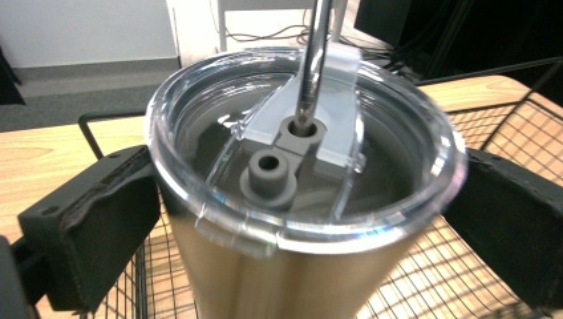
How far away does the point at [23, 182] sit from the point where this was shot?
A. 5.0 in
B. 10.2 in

B

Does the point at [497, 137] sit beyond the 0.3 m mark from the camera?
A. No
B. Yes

B

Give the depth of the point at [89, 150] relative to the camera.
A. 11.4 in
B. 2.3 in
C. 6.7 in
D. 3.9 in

A

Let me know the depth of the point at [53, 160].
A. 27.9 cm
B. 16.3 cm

A

